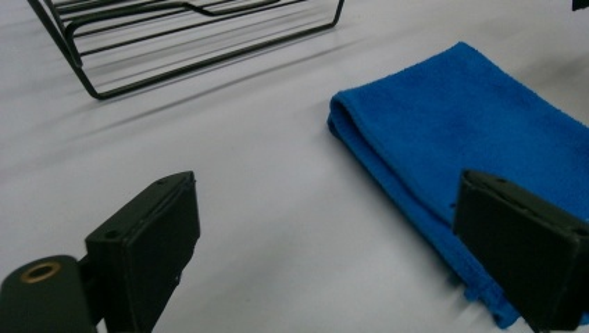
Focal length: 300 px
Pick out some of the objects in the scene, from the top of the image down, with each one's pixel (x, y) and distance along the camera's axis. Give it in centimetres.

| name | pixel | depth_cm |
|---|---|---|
| black wire rack | [114, 47] | 21.5 |
| blue towel | [416, 129] | 18.7 |

